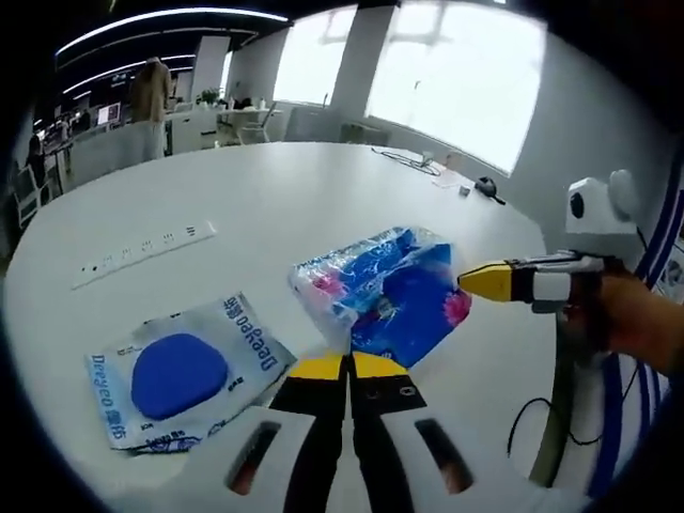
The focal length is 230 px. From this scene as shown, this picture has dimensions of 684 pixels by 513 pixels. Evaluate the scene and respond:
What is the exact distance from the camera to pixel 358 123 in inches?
92.85

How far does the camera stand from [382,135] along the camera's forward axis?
2.13m

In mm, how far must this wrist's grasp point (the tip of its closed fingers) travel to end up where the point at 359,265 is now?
65

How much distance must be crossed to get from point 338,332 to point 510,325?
34.7cm

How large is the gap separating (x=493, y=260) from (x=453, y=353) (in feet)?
1.12

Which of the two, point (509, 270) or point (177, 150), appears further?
point (177, 150)

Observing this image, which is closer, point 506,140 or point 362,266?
point 362,266

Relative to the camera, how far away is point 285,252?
0.33 metres

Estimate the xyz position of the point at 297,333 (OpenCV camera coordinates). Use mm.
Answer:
(-54, 85, 227)

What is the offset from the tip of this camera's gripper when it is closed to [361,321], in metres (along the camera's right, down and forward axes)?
(0.012, -0.007, 0.019)

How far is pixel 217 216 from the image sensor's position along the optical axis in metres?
0.36

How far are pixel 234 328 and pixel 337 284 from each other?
0.12 metres

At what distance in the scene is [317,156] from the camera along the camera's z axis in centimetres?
80.1

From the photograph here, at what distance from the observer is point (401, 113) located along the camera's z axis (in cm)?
205.0

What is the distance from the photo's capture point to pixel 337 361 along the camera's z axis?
0.334 ft

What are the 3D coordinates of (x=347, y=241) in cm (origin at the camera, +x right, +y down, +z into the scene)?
(0.0, -2.4, 38.8)

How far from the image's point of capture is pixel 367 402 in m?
0.07

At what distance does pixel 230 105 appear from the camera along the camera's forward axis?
2.23m

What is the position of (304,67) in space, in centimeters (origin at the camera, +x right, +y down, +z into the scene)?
(-71.5, -303.2, 267.6)

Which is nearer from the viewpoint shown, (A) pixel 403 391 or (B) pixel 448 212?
(A) pixel 403 391

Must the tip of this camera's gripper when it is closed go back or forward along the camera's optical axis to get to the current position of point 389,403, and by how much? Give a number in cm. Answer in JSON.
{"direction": "back", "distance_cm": 5.7}

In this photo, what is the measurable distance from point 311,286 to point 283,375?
0.11 m

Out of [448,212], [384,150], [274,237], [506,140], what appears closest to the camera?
[274,237]

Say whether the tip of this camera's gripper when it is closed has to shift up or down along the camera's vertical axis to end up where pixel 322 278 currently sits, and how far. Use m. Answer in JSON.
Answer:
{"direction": "up", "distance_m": 0.035}

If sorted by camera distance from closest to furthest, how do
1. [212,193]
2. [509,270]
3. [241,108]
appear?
[509,270] < [212,193] < [241,108]

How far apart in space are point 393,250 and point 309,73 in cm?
382.3

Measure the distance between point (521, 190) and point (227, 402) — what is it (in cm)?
216.0
